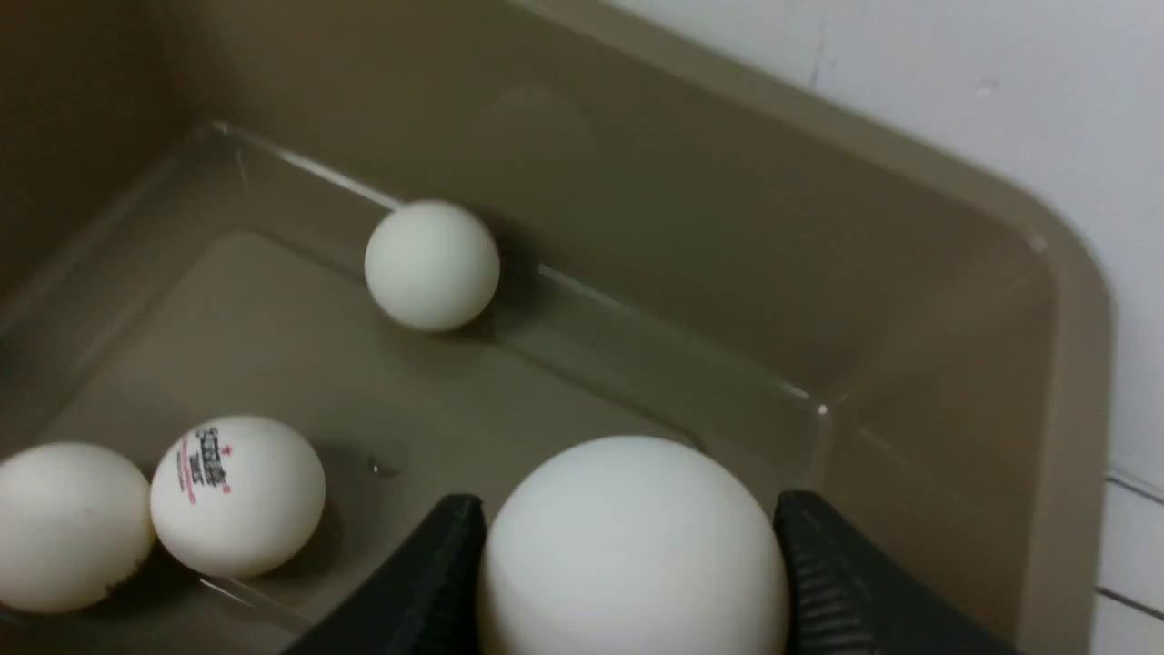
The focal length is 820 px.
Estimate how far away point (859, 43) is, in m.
0.208
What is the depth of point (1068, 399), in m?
0.181
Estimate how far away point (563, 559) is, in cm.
9.5
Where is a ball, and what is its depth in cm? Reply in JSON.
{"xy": [632, 562], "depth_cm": 9.3}
